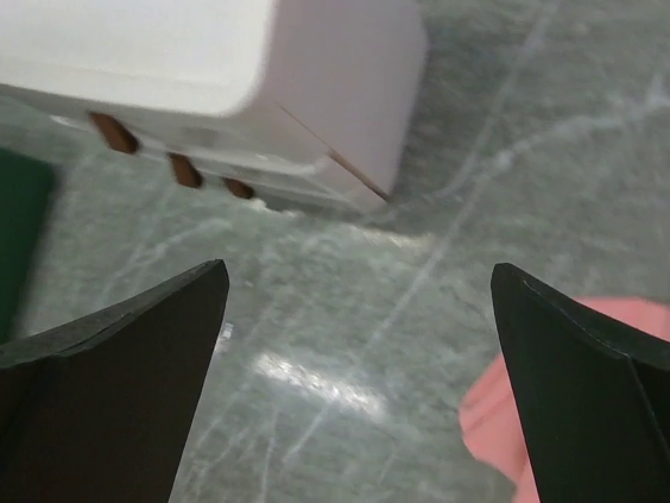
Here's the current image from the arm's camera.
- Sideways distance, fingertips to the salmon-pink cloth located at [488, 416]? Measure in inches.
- 4.0 in right
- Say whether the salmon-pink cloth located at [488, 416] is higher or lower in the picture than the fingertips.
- lower
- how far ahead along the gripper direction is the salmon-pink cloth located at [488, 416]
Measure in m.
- 0.037 m
